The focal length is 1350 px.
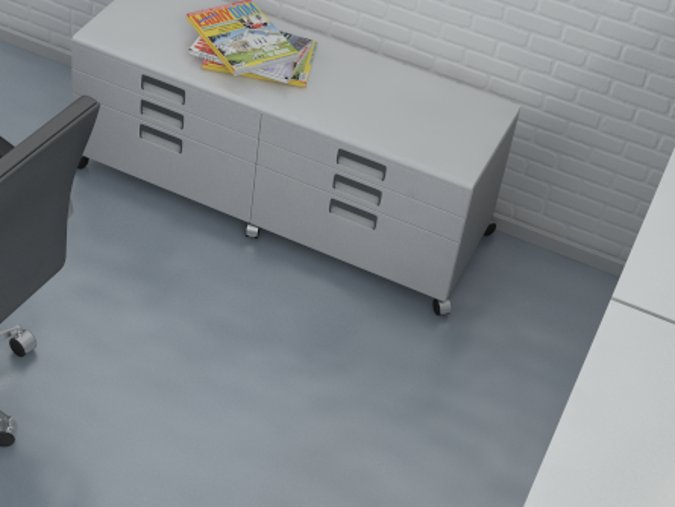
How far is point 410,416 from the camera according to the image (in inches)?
140

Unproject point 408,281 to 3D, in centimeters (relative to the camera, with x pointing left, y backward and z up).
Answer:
(-20, -382, -8)

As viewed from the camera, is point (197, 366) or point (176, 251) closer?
point (197, 366)

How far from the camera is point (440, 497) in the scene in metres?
3.40

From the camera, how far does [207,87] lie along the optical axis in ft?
12.1

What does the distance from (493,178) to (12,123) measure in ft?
5.07

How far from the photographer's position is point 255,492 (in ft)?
10.9

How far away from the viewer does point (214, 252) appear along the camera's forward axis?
3.92 m

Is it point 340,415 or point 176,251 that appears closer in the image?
point 340,415

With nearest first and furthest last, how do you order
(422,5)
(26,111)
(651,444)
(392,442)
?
(651,444)
(392,442)
(422,5)
(26,111)

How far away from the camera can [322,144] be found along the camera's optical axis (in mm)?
3644

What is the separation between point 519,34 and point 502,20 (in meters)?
0.06

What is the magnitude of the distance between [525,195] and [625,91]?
1.64 ft

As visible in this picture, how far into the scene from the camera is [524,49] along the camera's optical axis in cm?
375

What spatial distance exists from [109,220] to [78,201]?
130 millimetres

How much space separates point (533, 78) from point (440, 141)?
37 cm

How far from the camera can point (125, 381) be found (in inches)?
139

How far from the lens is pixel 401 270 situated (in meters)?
3.81

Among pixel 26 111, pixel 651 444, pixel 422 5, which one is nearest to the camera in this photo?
pixel 651 444

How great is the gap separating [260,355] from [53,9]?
1.51 m

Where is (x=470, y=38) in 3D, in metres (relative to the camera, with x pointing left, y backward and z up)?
(-0.38, -3.80, 0.61)

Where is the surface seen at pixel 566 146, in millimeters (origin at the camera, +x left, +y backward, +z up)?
(-656, -3888, 309)

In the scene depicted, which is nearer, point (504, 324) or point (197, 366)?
point (197, 366)
